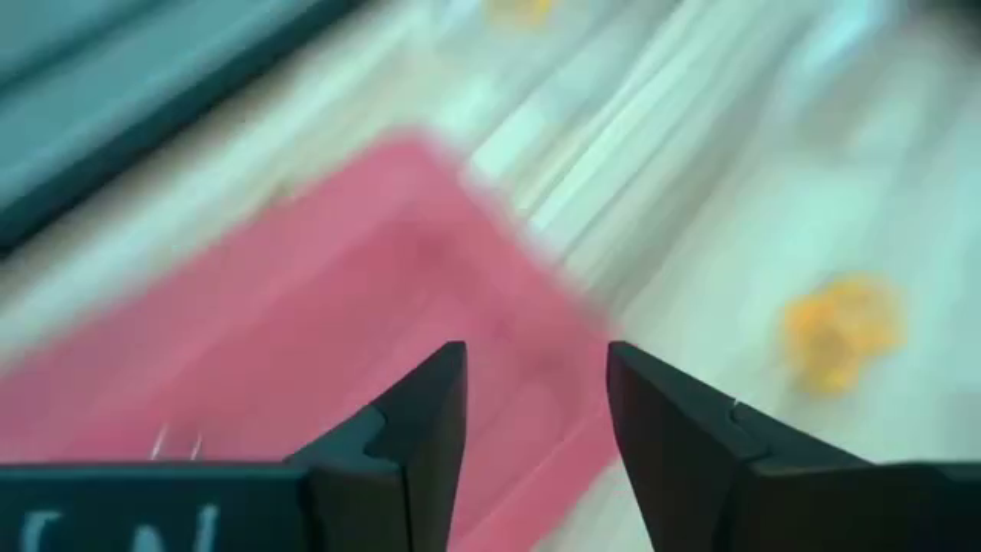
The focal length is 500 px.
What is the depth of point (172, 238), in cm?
26.6
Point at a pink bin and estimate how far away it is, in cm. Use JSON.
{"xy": [376, 270], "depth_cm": 27.9}
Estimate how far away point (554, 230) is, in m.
0.304
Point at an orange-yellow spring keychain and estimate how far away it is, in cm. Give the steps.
Pixel: (843, 324)
Opposite edges: (822, 288), (863, 369)
Span in pixels = √((863 − 822)² + (369 − 288)²) = 91 px
Real span ≈ 5.6 cm
Depth = focal length × real span / span in pixels = 500 × 5.6 / 91 = 30.8 cm
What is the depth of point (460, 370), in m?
0.090
